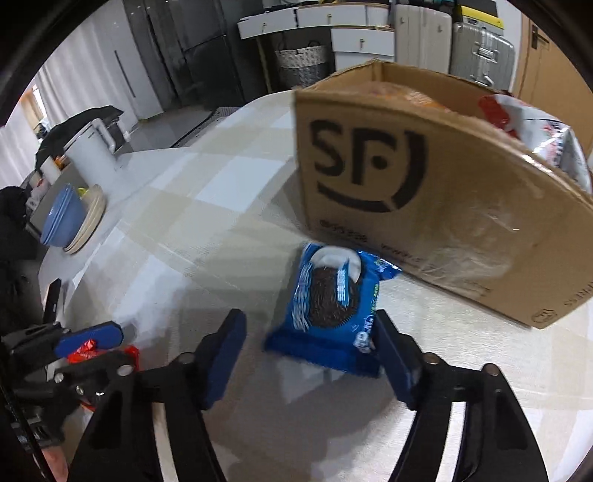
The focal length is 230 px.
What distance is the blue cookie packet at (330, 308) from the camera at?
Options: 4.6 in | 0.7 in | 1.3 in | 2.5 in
4.6 in
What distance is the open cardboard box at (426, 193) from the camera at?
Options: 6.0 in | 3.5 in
3.5 in
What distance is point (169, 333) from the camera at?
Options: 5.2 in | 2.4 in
5.2 in
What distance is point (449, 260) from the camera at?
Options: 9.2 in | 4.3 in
4.3 in
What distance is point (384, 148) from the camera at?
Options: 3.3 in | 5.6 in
3.3 in
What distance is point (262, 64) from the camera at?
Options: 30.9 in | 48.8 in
48.8 in
